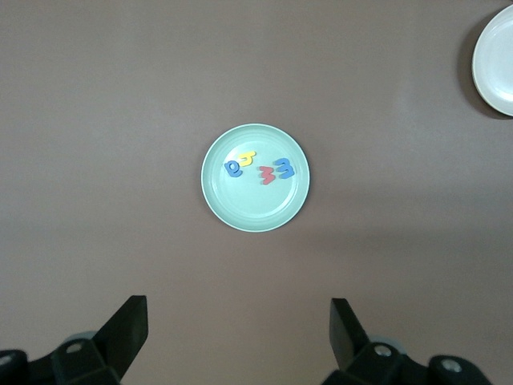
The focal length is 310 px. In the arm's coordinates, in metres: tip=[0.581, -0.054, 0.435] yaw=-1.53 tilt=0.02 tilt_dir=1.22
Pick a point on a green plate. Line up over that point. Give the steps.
Green plate: at (252, 213)
Going straight down, the gripper lands at: (258, 210)
Offset right in the image: about -0.011 m
Offset up in the image: about -0.006 m
Image right, in the arm's axes = (cos(yaw), sin(yaw)) = (cos(-1.53), sin(-1.53)) = (0.041, -0.999)
Image up, in the arm's axes = (-sin(yaw), cos(yaw)) = (0.999, 0.041)
Move = offset right * image right + offset up * image up = -0.011 * (0.041, -0.999) + (-0.006) * (0.999, 0.041) = (-0.006, 0.011) m
Target = tip + move = (0.581, -0.054) + (-0.006, 0.011) = (0.575, -0.043) m
Length of the move = sqrt((-0.006)^2 + 0.011^2) = 0.013 m
Lined up before moving (within 0.02 m)? 0.013 < 0.02, so yes
